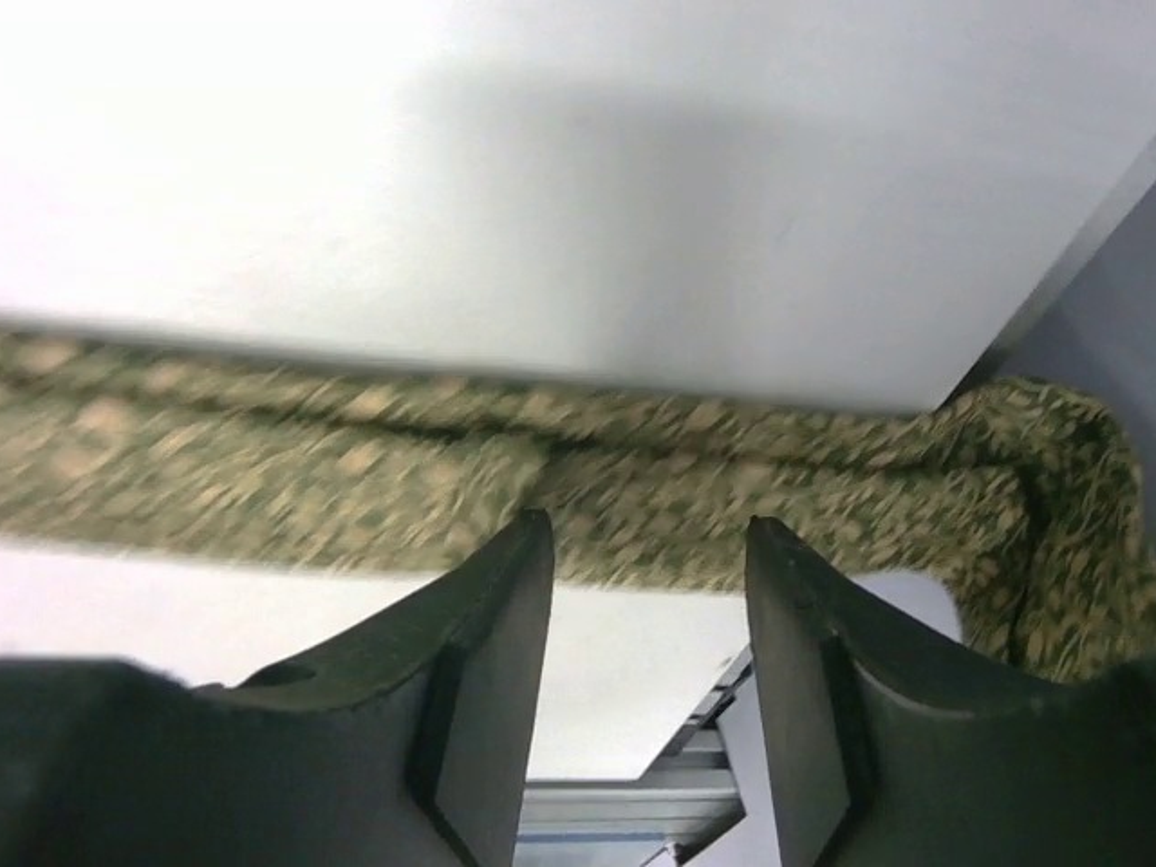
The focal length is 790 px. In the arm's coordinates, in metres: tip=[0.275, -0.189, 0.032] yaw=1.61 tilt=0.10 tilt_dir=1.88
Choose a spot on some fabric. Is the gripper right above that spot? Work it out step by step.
Fabric: pixel (80, 441)
Spot straight below the gripper: (642, 486)
Offset right in the picture ≈ -0.092 m
Offset up in the picture ≈ 0.028 m
Picture right, in the arm's axes = (cos(yaw), sin(yaw)) = (cos(1.61), sin(1.61)) = (-0.039, 0.999)
Picture up, in the arm's axes = (-sin(yaw), cos(yaw)) = (-0.999, -0.039)
Move = offset right · picture right + offset up · picture up = -0.092 · (-0.039, 0.999) + 0.028 · (-0.999, -0.039) = (-0.024, -0.093) m
Target = tip + move = (0.275, -0.189) + (-0.024, -0.093) = (0.251, -0.282) m
Length of the move = √((-0.024)² + (-0.093)²) = 0.096 m
Lined up (within 0.02 m)? 0.096 ≥ 0.02, so no
